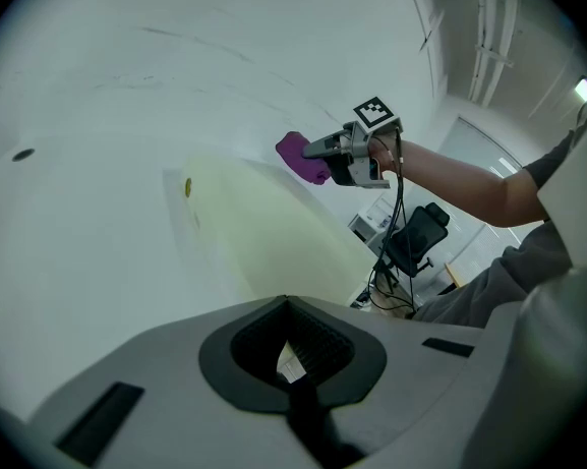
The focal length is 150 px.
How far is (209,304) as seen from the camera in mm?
150

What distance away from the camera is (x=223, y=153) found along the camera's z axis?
1.472 ft

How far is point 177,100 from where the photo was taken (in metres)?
0.28

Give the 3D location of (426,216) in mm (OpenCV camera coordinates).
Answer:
(1633, -202, 1555)

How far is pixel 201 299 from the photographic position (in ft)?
0.49

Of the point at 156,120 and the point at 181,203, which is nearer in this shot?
the point at 181,203

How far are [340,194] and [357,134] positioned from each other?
109.8cm

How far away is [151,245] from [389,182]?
35.9cm

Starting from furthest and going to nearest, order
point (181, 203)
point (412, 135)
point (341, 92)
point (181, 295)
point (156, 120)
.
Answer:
point (412, 135) → point (341, 92) → point (156, 120) → point (181, 203) → point (181, 295)

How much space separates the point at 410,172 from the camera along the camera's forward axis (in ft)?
0.73

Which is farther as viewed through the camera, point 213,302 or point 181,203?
point 181,203

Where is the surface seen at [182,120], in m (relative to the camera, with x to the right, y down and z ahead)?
(-0.333, -0.343, 0.329)

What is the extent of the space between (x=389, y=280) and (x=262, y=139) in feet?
7.04

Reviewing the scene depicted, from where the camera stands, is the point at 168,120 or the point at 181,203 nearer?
the point at 181,203

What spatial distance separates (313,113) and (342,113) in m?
0.20

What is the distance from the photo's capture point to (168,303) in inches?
4.89

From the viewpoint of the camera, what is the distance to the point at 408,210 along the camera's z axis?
1.89 m

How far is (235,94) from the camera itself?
361mm

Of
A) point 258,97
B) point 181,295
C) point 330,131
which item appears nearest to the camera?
point 181,295

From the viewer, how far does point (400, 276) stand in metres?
2.06

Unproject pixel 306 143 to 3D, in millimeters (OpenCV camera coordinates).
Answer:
(30, -196, 302)

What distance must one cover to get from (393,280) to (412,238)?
2.135 feet

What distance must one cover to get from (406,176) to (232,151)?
1.785ft
